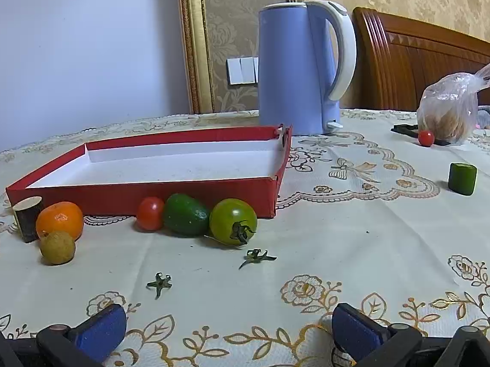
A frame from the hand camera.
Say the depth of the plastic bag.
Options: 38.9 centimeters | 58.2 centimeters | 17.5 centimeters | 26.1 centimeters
38.9 centimeters
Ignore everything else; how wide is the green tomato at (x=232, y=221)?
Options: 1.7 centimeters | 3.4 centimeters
3.4 centimeters
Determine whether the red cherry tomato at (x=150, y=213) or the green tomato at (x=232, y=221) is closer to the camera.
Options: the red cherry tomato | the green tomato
the green tomato
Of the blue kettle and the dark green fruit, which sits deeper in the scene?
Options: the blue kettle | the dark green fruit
the blue kettle
